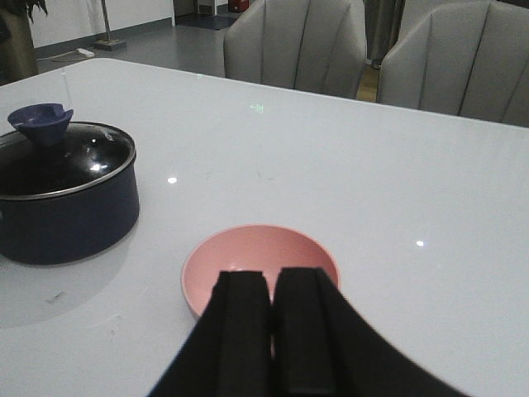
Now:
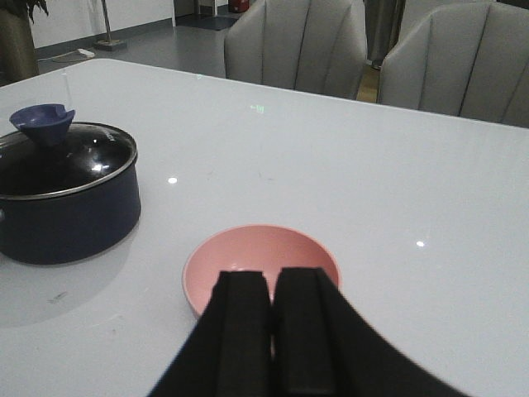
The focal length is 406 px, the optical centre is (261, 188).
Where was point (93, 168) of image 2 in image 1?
[92, 168]
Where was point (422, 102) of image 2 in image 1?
[422, 101]
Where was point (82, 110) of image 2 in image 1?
[81, 109]
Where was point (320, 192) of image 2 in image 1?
[319, 191]
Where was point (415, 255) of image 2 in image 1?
[415, 254]
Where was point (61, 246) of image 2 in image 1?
[59, 246]
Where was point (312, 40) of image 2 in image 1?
[311, 39]
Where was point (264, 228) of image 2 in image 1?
[264, 228]
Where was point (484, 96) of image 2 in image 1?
[484, 95]
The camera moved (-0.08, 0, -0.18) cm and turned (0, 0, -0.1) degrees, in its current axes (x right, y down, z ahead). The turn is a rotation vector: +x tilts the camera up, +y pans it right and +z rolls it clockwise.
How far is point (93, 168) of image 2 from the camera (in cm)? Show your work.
Match in image 1: (92, 168)
Lens distortion: small
Corrected for the turn = (92, 168) rotated by (0, 0, 0.1) degrees = (92, 168)
Parallax in x = 92 - 93 = -1 px, too small to triangulate
Depth by eye ≈ 42.1 cm
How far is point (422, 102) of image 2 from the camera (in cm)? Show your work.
Match in image 1: (422, 101)
Lens distortion: small
Corrected for the turn = (422, 101) rotated by (0, 0, 0.1) degrees = (422, 101)
Parallax in y = 101 - 102 = -1 px, too small to triangulate
Depth by eye ≈ 121.8 cm
